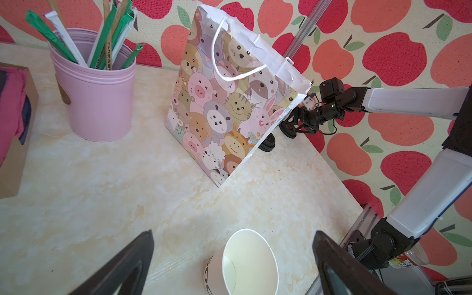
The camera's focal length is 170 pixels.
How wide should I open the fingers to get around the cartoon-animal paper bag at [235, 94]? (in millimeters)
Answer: Maybe 285 mm.
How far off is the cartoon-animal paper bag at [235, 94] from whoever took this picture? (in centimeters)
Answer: It's about 28.5 cm away.
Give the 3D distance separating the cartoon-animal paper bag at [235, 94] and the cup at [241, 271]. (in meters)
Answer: They're about 0.307 m apart.
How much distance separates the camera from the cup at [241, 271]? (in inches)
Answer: Approximately 12.4 in.
